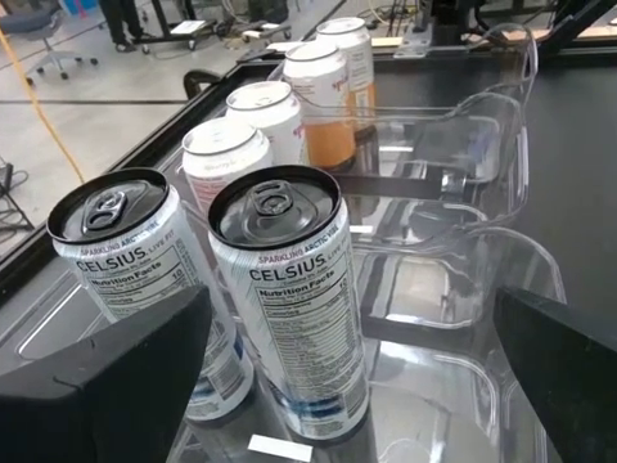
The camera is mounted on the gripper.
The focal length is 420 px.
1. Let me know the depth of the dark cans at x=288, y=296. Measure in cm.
16.0cm.
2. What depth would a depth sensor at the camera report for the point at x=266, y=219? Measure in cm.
15.9cm.
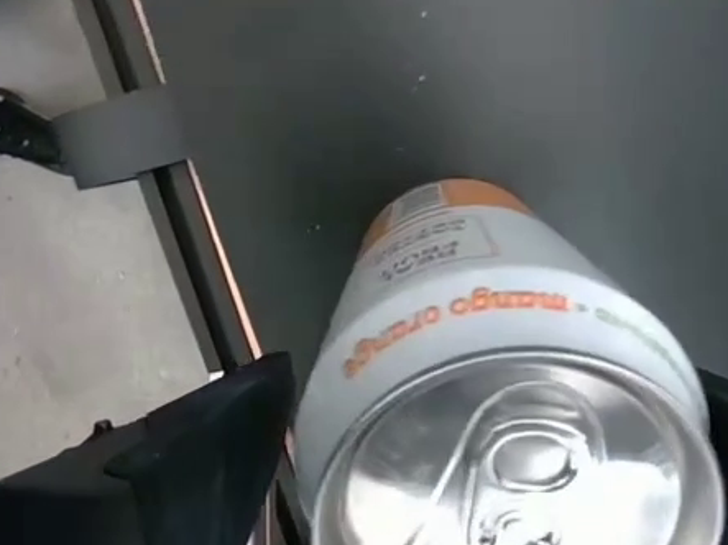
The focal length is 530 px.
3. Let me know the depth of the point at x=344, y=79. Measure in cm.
18.3cm.
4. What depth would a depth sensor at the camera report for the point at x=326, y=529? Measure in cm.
8.0cm.
